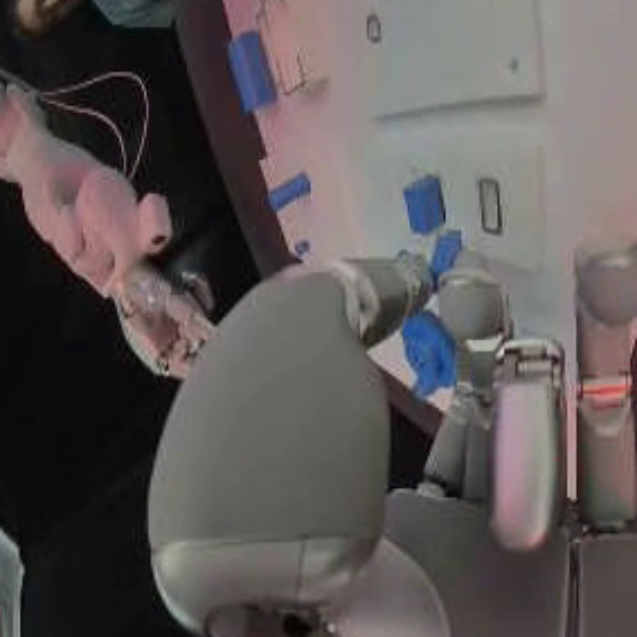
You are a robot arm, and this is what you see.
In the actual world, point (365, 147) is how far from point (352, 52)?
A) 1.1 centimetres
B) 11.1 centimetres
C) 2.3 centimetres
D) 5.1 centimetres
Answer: D)
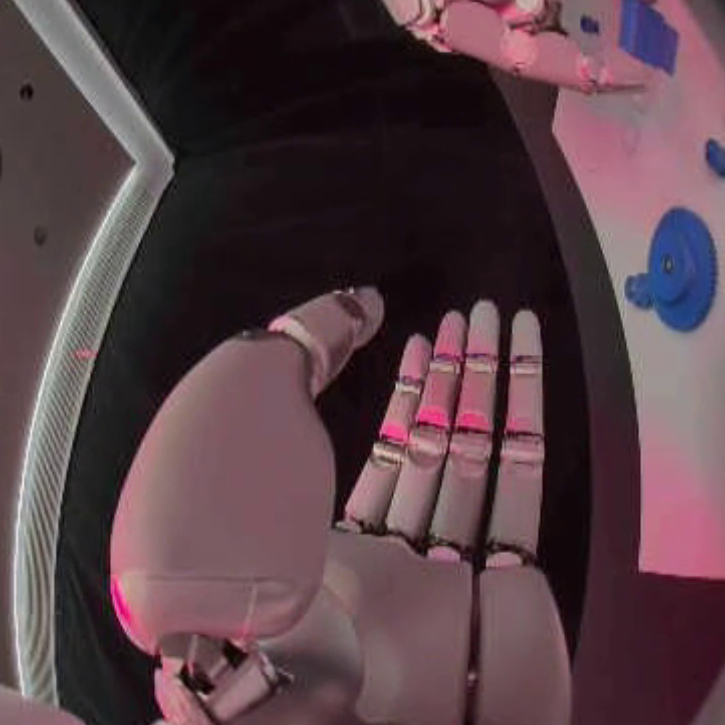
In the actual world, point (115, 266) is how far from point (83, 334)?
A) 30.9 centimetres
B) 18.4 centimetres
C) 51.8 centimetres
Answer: A)
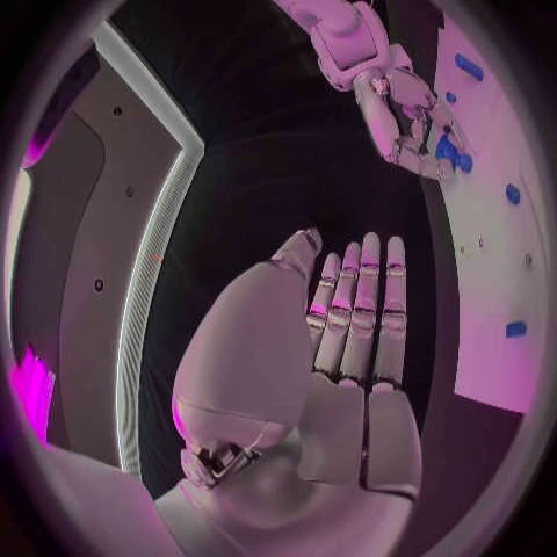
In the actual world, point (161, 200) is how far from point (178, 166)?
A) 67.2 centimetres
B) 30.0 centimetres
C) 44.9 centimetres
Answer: B)
